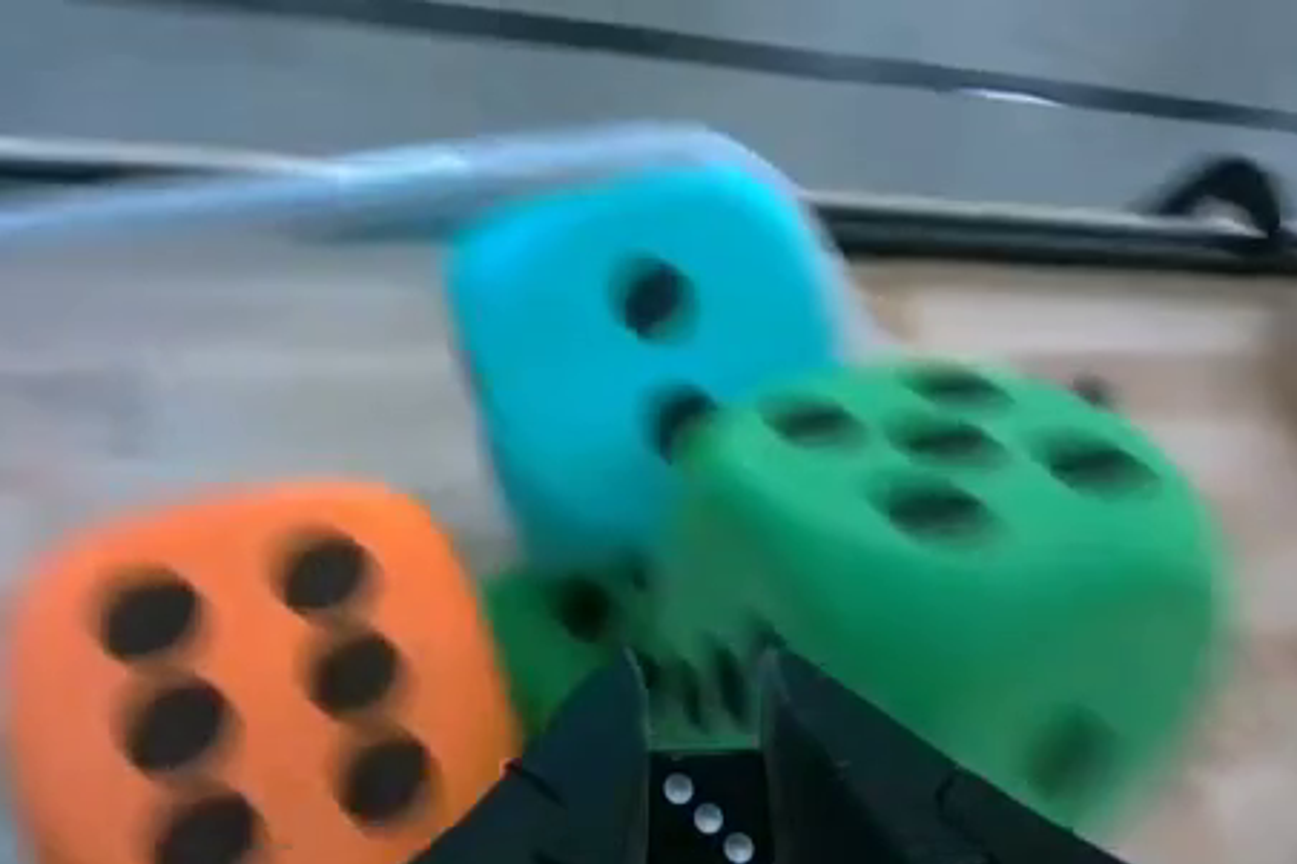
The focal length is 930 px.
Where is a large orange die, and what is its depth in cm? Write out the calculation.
Location: (259, 721)
Edges: (4, 683), (500, 683)
Apparent size = 500 - 4 = 496 px
Physical size ≈ 7.8 cm
Distance from the camera = focal length × physical size / apparent size = 930 × 7.8 / 496 = 14.6 cm
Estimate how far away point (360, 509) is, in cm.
17.1
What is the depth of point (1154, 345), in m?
0.518
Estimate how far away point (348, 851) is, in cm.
14.7
